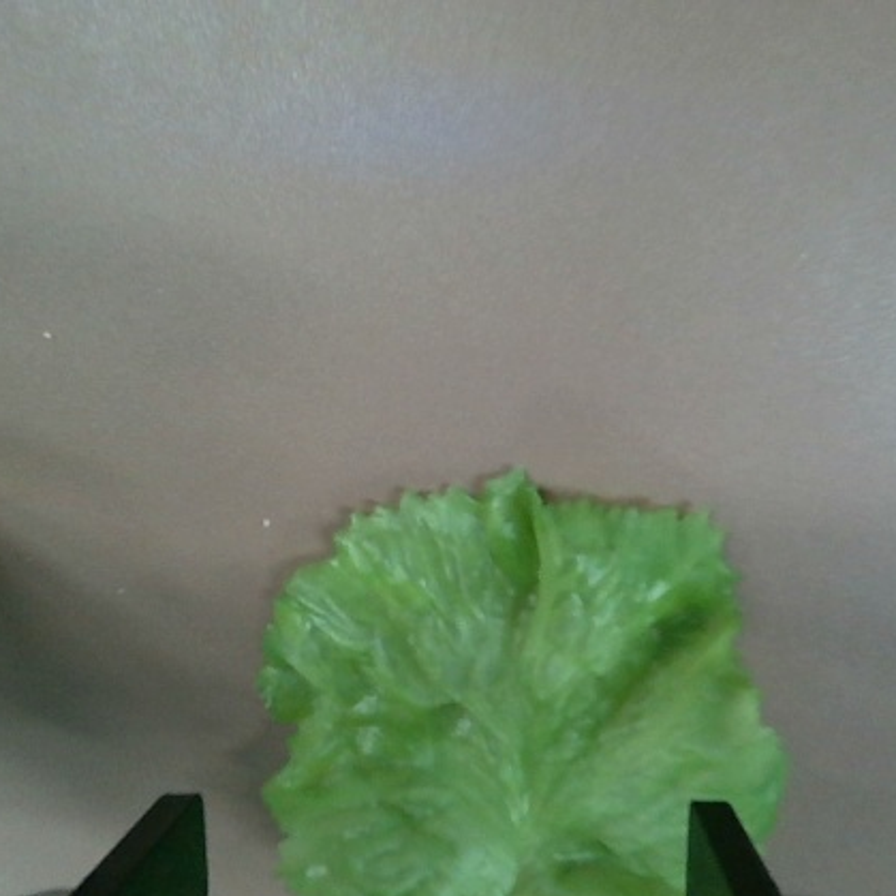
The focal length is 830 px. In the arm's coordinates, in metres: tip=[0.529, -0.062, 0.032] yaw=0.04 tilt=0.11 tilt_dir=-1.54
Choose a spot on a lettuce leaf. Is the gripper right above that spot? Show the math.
Lettuce leaf: at (514, 728)
Going straight down, the gripper lands at: (459, 752)
Gap right in the image ≈ 0.012 m
Gap up in the image ≈ 0.006 m
Image right, in the arm's axes = (cos(yaw), sin(yaw)) = (cos(0.04), sin(0.04)) = (0.999, 0.040)
Image up, in the arm's axes = (-sin(yaw), cos(yaw)) = (-0.040, 0.999)
Move = gap right × image right + gap up × image up = 0.012 × (0.999, 0.040) + 0.006 × (-0.040, 0.999) = (0.012, 0.006) m
Target = tip + move = (0.529, -0.062) + (0.012, 0.006) = (0.541, -0.056) m
Length of the move = √(0.012² + 0.006²) = 0.013 m
Lined up (within 0.02 m)? 0.013 < 0.02, so yes
